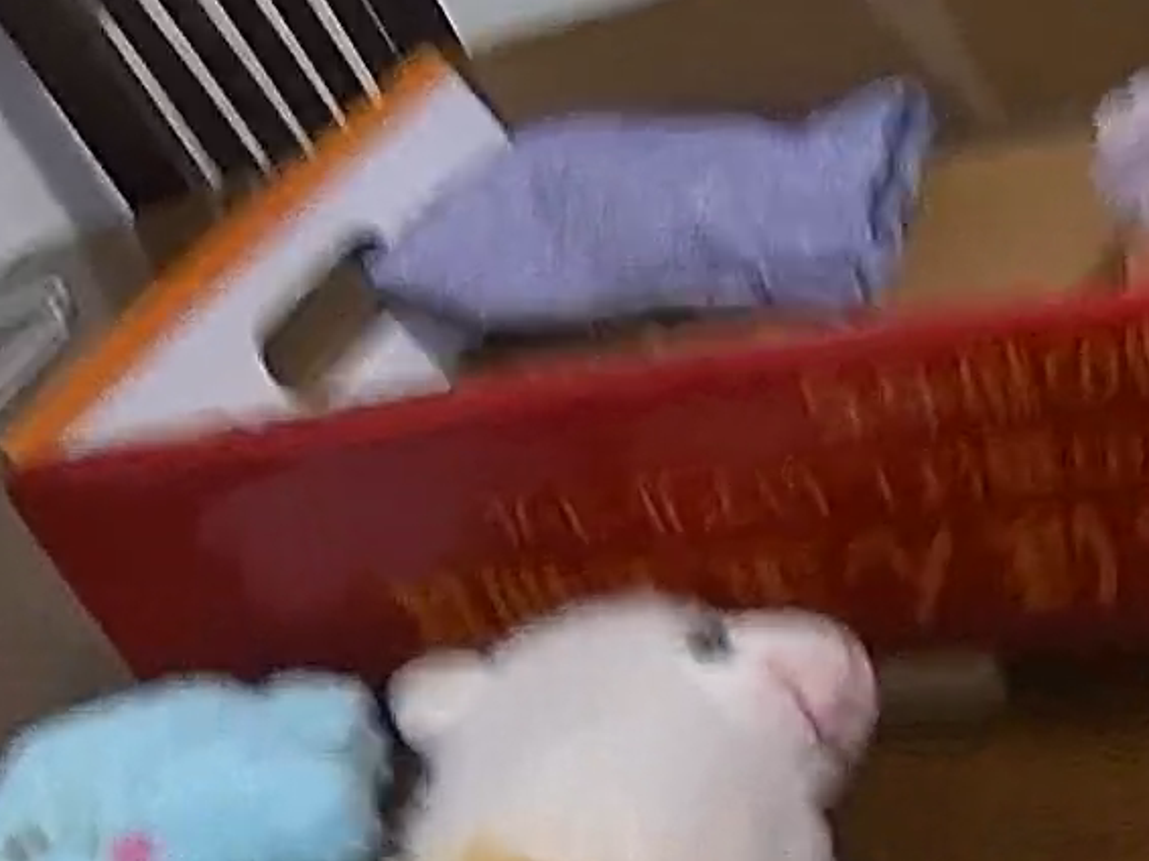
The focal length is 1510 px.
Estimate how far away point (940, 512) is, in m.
0.214
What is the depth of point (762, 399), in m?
0.212
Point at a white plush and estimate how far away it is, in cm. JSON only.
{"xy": [648, 734], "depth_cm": 16.2}
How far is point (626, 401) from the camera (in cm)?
22.3
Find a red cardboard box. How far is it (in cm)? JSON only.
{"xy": [932, 551], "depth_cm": 21.9}
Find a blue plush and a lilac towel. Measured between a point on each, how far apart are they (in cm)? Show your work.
Blue plush: at (141, 815), depth ≈ 23.6 cm
Lilac towel: at (668, 226), depth ≈ 36.6 cm
Offset across the image ≈ 15.7 cm
Depth offset = 36.6 − 23.6 = 13.0 cm
Total distance = √(offset across the image² + depth offset²) = √(15.7² + 13.0²) = 20.4 cm
